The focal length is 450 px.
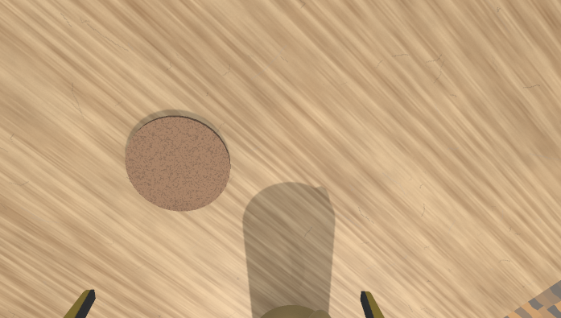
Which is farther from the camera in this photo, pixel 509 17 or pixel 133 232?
pixel 133 232

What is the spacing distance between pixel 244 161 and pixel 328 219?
0.306 ft

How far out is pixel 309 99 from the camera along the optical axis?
1.156 feet

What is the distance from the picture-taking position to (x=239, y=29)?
1.077 feet

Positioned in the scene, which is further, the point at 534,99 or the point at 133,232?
the point at 133,232

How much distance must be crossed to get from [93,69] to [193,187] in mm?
121

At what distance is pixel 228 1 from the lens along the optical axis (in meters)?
0.32

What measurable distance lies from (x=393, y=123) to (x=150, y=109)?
0.638 ft

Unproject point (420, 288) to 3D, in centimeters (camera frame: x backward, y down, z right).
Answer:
(-43.5, 12.6, 13.5)

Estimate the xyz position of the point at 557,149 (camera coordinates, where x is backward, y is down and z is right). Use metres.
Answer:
(-0.380, -0.008, 0.230)

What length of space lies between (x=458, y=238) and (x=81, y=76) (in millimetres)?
350

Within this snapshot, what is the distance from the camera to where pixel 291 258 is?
414 millimetres

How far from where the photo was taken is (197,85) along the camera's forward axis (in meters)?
0.34

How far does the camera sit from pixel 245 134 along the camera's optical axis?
1.188 ft

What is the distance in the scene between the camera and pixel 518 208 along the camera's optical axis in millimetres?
402

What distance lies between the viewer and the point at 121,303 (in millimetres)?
428
